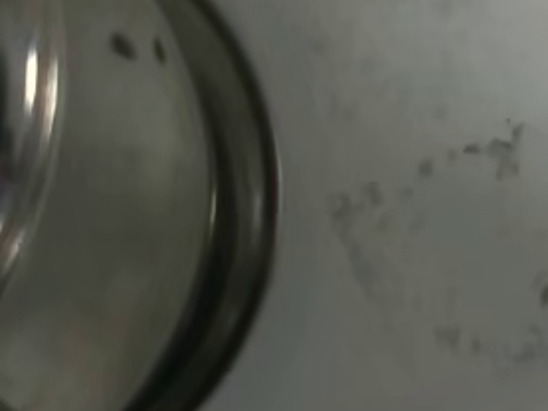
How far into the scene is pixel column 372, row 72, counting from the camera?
7.3 inches
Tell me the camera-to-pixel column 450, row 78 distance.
7.2 inches
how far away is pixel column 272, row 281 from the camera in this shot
7.2 inches
